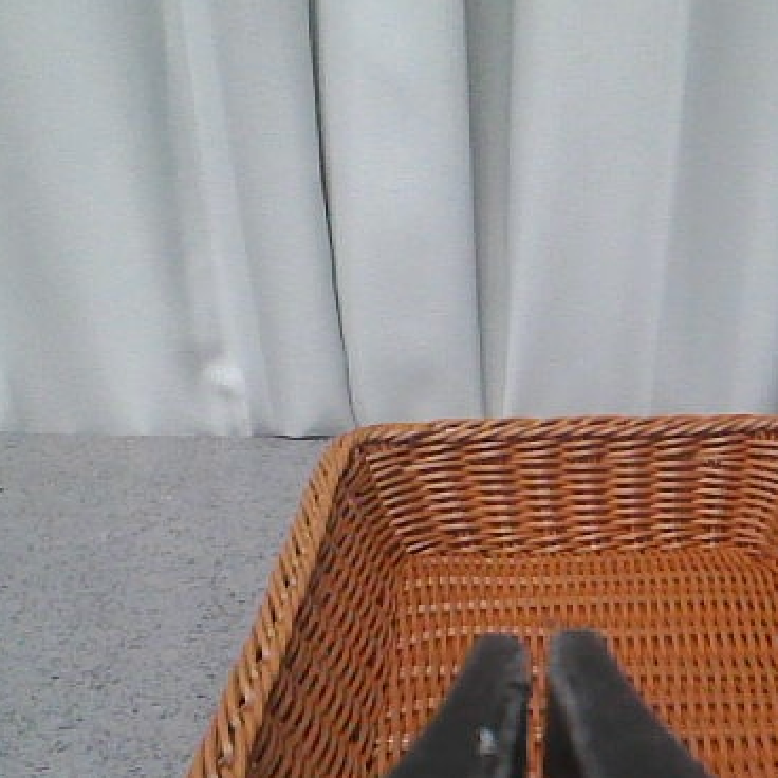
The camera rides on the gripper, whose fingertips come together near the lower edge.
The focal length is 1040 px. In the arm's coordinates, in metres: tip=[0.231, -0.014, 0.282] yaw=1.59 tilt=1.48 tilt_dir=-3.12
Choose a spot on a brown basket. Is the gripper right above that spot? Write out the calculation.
Brown basket: at (387, 525)
Where the gripper would land: below the image
Offset right in the image ≈ -0.055 m
Offset up in the image ≈ 0.329 m
Image right, in the arm's axes = (cos(yaw), sin(yaw)) = (cos(1.59), sin(1.59)) = (-0.019, 1.000)
Image up, in the arm's axes = (-sin(yaw), cos(yaw)) = (-1.000, -0.019)
Move = offset right × image right + offset up × image up = -0.055 × (-0.019, 1.000) + 0.329 × (-1.000, -0.019) = (-0.328, -0.061) m
Target = tip + move = (0.231, -0.014) + (-0.328, -0.061) = (-0.097, -0.075) m
Length of the move = √((-0.328)² + (-0.061)²) = 0.334 m
Lined up (within 0.02 m)? 0.334 ≥ 0.02, so no
